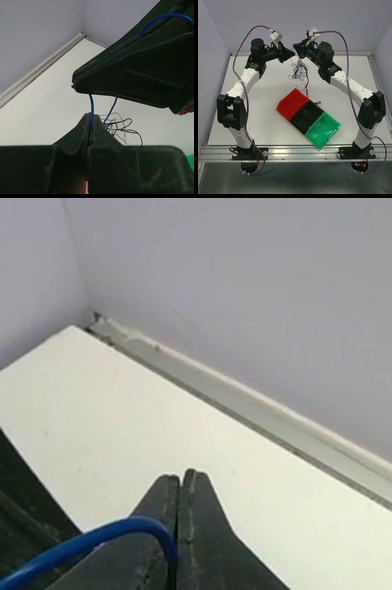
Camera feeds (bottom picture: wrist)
What is the direct line distance between the spot at (144, 553) and the spot at (142, 580), in cm? Round it. Answer: Approximately 1 centimetre.
How much distance separates the camera from the spot at (158, 417), in cm? Round it. Answer: Approximately 67 centimetres.
How far is the spot at (261, 461) from where the picture was taken, in cm? Round it. Answer: Approximately 62 centimetres.
